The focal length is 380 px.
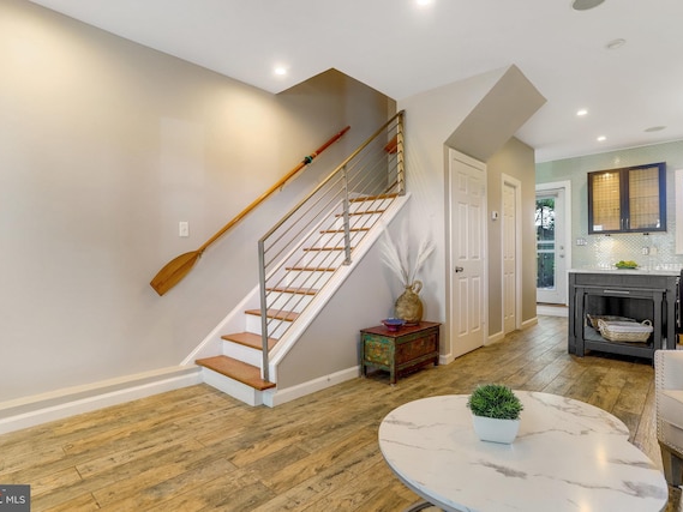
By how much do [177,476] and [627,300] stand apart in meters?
4.63

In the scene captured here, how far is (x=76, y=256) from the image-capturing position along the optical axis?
258 cm

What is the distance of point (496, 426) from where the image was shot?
1260 mm

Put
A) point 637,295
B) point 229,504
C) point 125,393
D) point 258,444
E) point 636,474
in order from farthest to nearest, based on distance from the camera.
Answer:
point 637,295
point 125,393
point 258,444
point 229,504
point 636,474

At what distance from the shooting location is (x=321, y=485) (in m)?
1.75

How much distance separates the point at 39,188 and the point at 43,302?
0.76 meters

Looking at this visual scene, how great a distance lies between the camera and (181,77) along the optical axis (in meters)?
3.15

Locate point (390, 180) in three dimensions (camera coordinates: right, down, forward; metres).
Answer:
(0.65, -1.00, 5.01)

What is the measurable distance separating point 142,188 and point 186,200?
0.36 meters

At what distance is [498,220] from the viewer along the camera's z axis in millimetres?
4898

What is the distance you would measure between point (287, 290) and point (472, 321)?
213cm

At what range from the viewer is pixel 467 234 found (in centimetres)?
414

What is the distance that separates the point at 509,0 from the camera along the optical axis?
2512 millimetres

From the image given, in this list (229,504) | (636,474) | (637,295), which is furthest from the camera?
(637,295)

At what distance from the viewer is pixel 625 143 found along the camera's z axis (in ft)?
19.0

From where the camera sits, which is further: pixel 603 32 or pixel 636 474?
pixel 603 32

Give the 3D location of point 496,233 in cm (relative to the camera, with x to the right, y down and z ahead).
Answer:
(195, -29, 483)

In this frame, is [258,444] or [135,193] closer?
[258,444]

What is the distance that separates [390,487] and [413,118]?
3.46 m

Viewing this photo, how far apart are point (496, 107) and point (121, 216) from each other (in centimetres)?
353

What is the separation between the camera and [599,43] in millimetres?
3070

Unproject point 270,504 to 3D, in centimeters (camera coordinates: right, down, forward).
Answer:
(-31, 107, 161)

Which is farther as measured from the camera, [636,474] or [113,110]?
[113,110]
